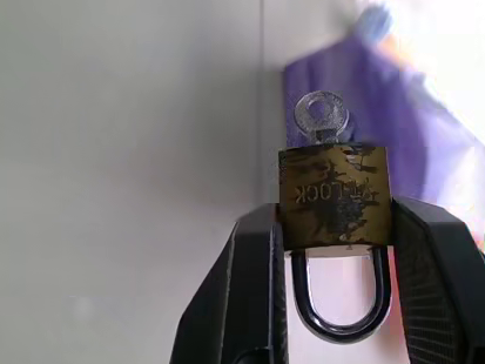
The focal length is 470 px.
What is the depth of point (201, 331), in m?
0.06
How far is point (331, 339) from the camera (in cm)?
10.6
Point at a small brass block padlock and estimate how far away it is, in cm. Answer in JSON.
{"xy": [335, 194], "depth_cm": 9.7}
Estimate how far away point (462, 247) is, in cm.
7.3
